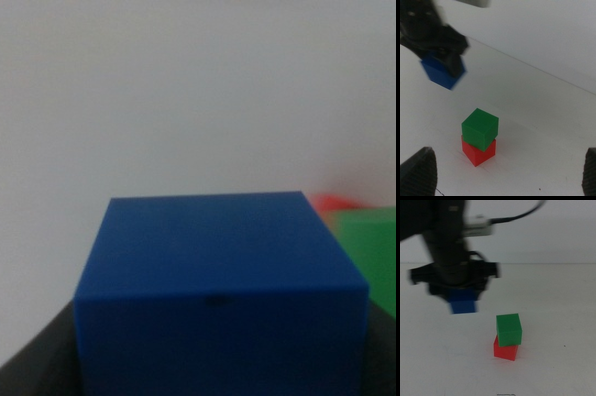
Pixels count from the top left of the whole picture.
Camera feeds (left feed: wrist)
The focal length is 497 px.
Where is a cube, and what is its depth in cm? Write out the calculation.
Pixel: (222, 287)
Opposite edges: (75, 294), (368, 294)
Span in the image = 368 - 75 = 293 px
Actual span ~ 5.5 cm
Distance = focal length * actual span / span in the image = 497 * 5.5 / 293 = 9.3 cm
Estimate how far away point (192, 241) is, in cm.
10.8
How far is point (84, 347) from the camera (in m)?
0.096
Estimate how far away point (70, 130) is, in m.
0.285
